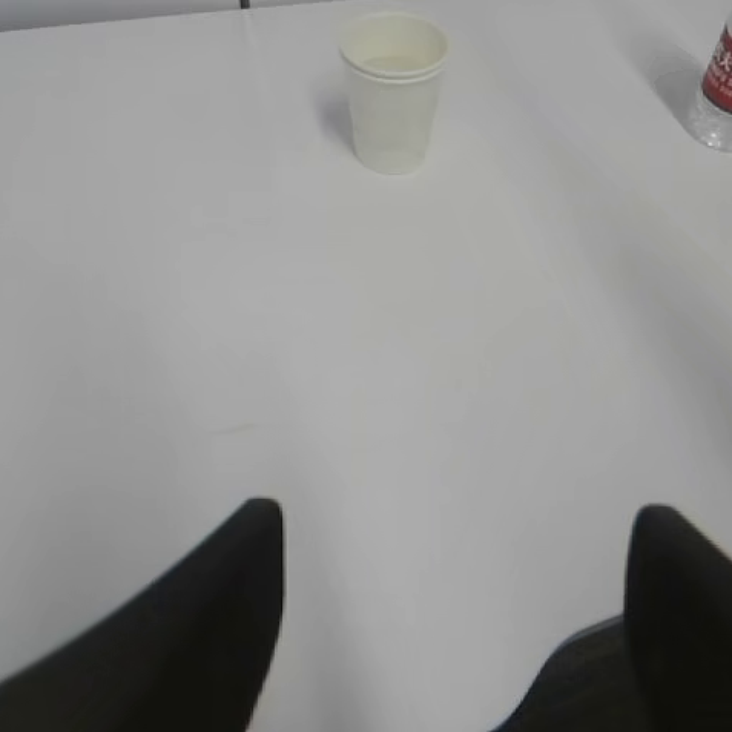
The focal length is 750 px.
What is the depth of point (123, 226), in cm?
47.6
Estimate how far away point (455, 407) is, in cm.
41.1
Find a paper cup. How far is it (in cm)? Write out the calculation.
Location: (393, 52)
Edge pixels: (347, 84), (435, 101)
Apparent size = √((435 - 347)² + (101 - 84)²) = 90 px
Real size ≈ 5.8 cm
Depth = focal length × real size / apparent size = 750 × 5.8 / 90 = 48.3 cm
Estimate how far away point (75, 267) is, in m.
0.451
